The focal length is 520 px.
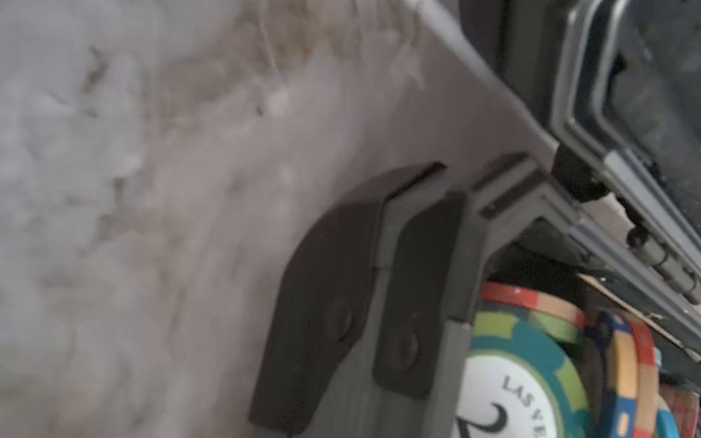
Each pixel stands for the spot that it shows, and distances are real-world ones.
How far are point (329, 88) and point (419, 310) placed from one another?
0.062 meters

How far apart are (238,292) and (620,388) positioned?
0.241 feet

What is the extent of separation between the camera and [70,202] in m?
0.085

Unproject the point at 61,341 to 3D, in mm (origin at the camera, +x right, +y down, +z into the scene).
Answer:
(-45, 19, 82)

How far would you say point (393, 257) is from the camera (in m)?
0.079

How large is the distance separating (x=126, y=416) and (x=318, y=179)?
0.058m

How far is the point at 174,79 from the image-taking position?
0.097 m

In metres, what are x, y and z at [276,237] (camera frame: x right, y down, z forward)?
(-0.015, 0.005, 0.108)

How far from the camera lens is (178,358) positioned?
0.093 m

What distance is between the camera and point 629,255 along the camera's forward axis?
10.1 centimetres

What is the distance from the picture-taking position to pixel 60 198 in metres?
0.084

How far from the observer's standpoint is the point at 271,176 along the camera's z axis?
0.355 ft

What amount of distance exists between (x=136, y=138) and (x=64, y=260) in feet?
0.073

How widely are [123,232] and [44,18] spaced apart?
0.031 metres

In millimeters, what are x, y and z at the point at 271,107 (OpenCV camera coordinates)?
(-16, -20, 109)

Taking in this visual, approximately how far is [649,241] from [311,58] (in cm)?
8.0

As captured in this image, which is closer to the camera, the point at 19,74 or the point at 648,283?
the point at 19,74

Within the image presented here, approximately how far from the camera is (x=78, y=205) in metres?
0.085

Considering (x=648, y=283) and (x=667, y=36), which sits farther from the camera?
(x=648, y=283)

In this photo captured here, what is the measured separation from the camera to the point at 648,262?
4.21 inches
